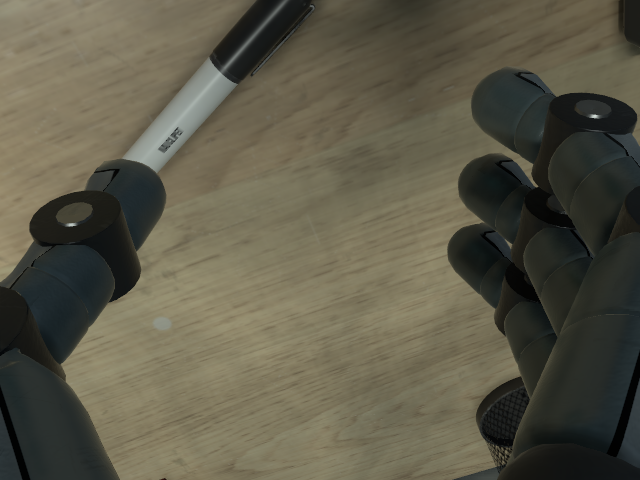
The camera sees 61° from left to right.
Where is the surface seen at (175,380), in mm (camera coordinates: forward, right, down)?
(371, -98, 95)

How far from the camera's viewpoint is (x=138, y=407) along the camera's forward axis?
0.383 metres

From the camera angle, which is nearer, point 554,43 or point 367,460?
point 554,43

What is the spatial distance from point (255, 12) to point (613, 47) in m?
0.176

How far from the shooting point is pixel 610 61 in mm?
273

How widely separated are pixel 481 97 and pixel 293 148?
0.184 m

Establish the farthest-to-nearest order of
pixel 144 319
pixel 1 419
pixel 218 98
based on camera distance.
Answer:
pixel 144 319 → pixel 218 98 → pixel 1 419

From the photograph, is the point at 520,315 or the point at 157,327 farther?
the point at 157,327

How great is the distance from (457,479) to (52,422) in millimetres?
491

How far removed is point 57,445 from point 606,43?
0.291 m

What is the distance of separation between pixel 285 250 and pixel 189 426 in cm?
17.3

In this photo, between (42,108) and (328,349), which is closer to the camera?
(42,108)

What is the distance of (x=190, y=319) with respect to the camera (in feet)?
1.118

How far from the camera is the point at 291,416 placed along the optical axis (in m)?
0.409

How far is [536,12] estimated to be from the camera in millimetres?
255

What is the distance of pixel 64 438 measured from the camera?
6.8 cm

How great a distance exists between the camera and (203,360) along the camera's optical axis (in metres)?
0.363

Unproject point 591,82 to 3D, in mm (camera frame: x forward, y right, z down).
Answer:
(279, 138, -80)

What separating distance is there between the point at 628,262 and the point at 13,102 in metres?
0.265

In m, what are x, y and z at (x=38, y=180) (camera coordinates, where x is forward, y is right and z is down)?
(0.274, -0.141, -0.030)

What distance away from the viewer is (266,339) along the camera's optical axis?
1.177 feet

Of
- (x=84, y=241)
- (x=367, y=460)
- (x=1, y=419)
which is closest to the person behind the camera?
(x=1, y=419)

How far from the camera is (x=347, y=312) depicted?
353 millimetres
